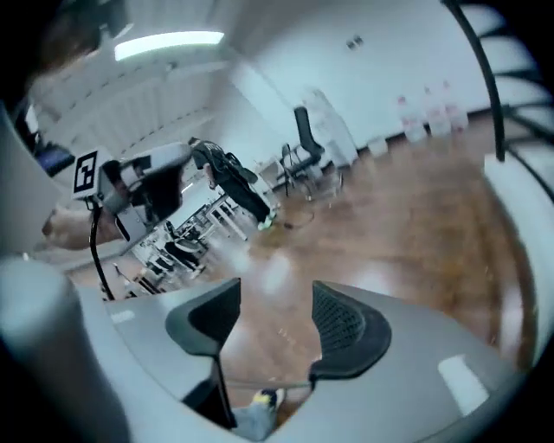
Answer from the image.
**Question:** Looking at this photo, what's the depth of pixel (228, 162)?
**Answer:** 1.26 m

**Question:** When you look at this photo, can you tell me which of the two, pixel (239, 196) or pixel (273, 159), is positioned farther away from the camera that took it?
**Answer:** Pixel (273, 159)

**Question:** Looking at this photo, what's the depth of pixel (203, 152)?
**Answer:** 1.15 m

**Question:** Can you tell me which is farther away, pixel (286, 121) or pixel (353, 127)?
**Answer:** Pixel (286, 121)

**Question:** In this picture, how far from the camera is pixel (218, 177)?
**Answer:** 1.27 m

**Question:** Distance from pixel (228, 162) to pixel (218, 177)?
**Answer:** 0.19 m

